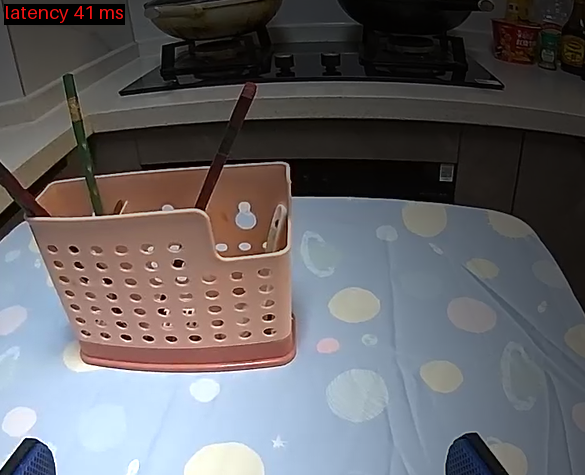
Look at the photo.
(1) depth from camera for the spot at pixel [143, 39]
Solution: 1315 mm.
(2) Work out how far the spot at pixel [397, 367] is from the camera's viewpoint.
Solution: 361 mm.
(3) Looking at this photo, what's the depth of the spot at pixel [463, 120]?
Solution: 771 mm.
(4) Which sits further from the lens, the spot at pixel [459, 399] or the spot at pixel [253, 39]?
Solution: The spot at pixel [253, 39].
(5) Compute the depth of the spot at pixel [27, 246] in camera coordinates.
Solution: 541 mm.
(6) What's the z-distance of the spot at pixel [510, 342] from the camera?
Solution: 377 mm.
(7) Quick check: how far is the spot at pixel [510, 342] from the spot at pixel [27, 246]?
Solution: 544 mm.
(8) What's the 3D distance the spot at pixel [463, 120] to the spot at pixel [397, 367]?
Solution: 548 mm.
